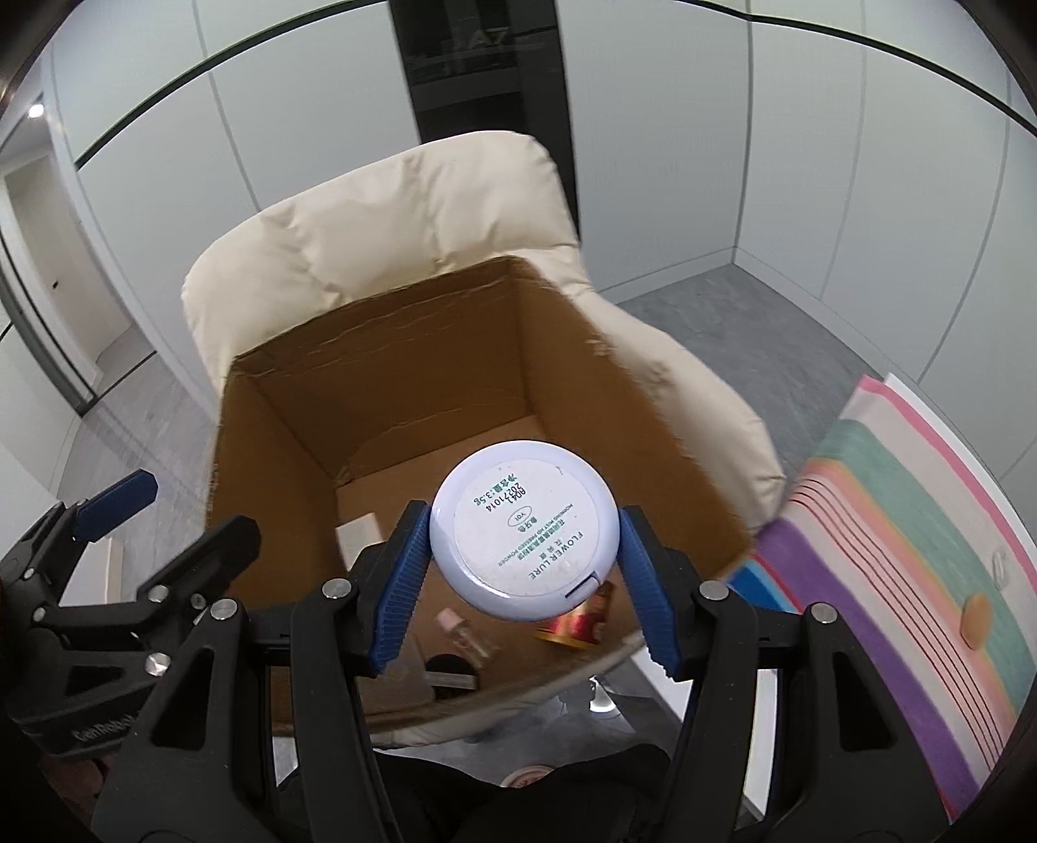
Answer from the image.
Input: Would a robot that picked up the round compact and carried it to the bottle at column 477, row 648 need to move it farther from the camera or closer to the camera?
Output: farther
Input: is the round compact narrow enough for a gripper opening of 0.02 m?
Output: no
